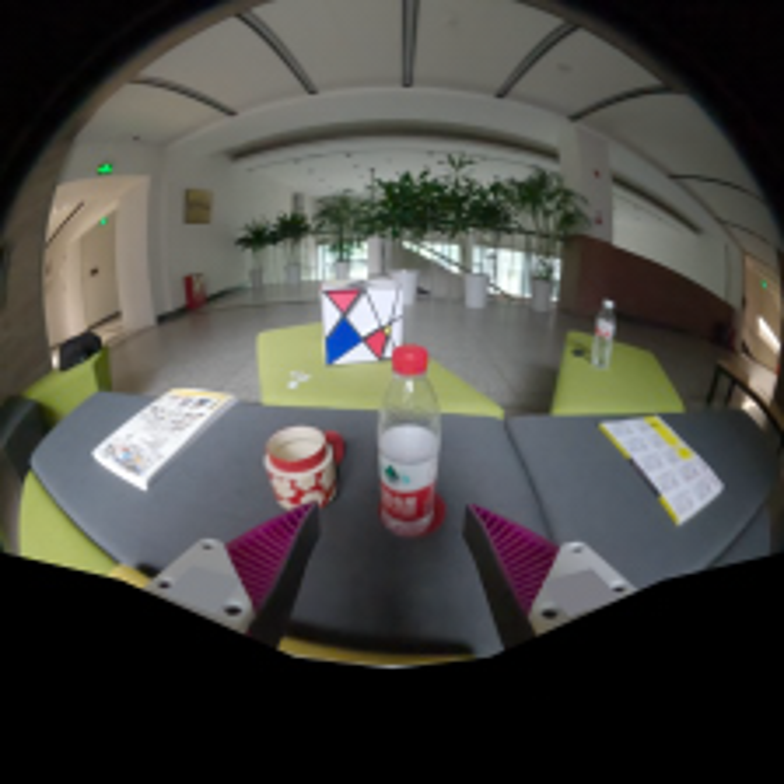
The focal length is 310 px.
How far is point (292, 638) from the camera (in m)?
0.21
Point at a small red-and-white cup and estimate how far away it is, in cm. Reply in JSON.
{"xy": [299, 463], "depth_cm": 34.9}
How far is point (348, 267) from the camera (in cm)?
562.3
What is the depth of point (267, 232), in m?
5.19
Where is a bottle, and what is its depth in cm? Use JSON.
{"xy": [411, 418], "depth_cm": 27.8}
